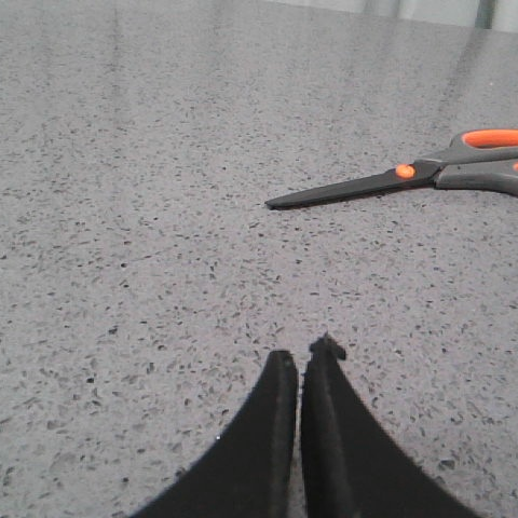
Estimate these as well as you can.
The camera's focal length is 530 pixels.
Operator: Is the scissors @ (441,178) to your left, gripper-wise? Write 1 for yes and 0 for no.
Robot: 0
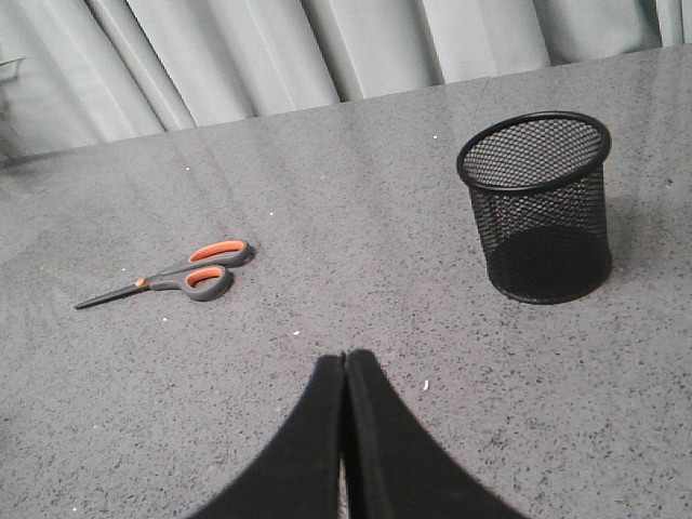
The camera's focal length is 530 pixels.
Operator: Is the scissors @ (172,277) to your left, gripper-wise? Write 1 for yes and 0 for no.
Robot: 1
